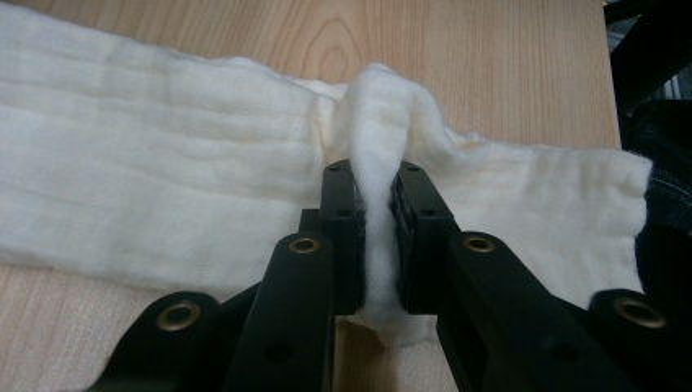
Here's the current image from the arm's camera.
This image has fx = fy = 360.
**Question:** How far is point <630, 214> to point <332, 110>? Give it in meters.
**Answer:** Roughly 0.096 m in a straight line.

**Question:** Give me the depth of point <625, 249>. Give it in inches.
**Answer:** Close to 4.1 in.

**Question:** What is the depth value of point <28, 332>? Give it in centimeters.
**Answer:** I'd estimate 9.1 cm.

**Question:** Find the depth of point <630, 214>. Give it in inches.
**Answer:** Depth: 4.2 in.

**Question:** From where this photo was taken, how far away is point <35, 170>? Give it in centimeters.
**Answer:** Approximately 8.9 cm.

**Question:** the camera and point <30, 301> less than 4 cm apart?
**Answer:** nope

